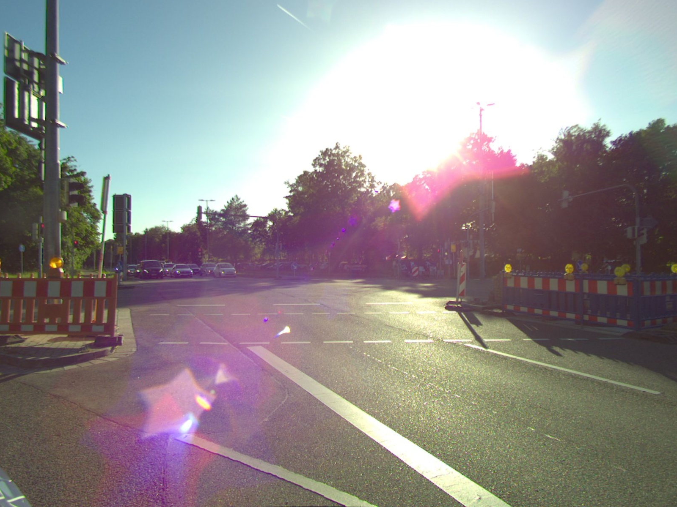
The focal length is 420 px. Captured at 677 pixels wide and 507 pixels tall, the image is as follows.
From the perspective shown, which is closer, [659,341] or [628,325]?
[659,341]

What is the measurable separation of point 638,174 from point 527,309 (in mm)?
48837

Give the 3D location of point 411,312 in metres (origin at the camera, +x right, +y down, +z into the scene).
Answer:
(2.00, 1.58, 11.75)

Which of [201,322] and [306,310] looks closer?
[201,322]

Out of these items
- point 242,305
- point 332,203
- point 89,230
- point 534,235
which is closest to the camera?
point 242,305

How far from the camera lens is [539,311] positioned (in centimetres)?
987

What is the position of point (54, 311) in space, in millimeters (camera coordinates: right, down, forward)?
(-7417, 1482, 10670)

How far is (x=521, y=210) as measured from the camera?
1846 inches

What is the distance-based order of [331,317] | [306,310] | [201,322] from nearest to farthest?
[201,322], [331,317], [306,310]

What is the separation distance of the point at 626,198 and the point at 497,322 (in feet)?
156

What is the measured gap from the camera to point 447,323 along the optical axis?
9707 mm

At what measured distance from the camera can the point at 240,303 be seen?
14.2 m

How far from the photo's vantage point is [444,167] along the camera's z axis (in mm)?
60597

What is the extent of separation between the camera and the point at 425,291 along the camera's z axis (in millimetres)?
20312

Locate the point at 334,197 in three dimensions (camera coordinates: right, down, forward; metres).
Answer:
(-0.59, -7.30, 56.45)

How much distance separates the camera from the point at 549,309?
11.9m

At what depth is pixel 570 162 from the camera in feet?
176

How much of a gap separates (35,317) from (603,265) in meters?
54.6

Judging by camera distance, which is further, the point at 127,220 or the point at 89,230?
the point at 89,230

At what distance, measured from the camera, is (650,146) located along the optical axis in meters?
47.2

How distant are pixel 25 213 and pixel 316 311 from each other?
44.6 meters

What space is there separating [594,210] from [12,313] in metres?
50.1

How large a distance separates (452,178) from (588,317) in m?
50.7
